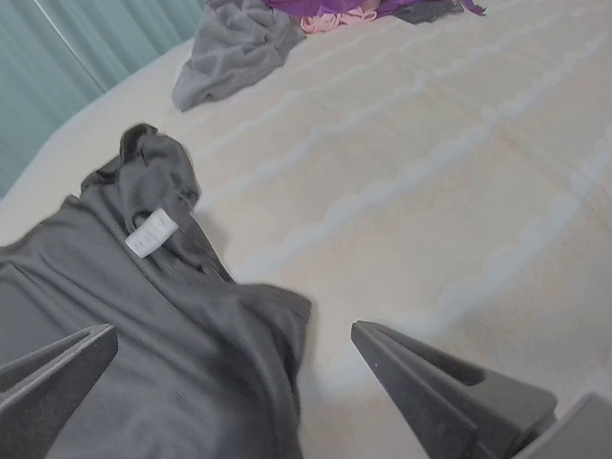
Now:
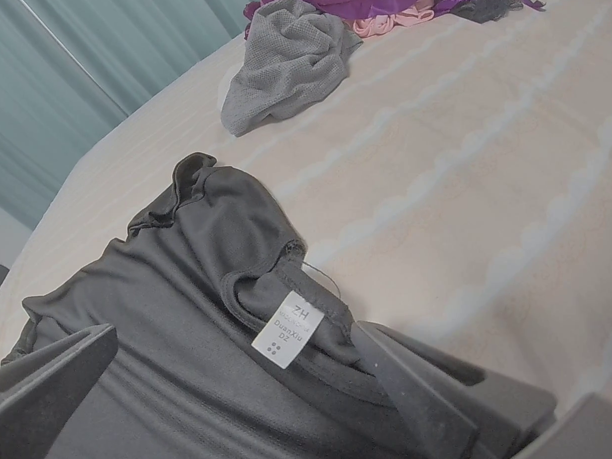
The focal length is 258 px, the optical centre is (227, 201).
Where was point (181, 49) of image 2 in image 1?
[165, 31]
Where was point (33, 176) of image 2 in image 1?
[8, 146]
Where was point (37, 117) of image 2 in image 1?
[17, 86]
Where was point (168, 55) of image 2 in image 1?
[151, 36]
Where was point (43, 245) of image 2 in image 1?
[11, 207]
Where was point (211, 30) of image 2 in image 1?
[194, 15]
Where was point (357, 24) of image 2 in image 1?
[305, 20]
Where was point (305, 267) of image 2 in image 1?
[193, 211]
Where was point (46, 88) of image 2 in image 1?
[28, 58]
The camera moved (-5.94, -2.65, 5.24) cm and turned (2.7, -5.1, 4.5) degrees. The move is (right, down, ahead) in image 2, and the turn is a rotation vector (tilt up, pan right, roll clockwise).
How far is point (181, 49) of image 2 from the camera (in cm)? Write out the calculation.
In image 1: (165, 31)
Lens distortion: too large to triangulate
Estimated depth ≈ 131.4 cm
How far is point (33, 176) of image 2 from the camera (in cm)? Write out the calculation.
In image 1: (8, 146)
Lens distortion: too large to triangulate
Estimated depth ≈ 175.4 cm
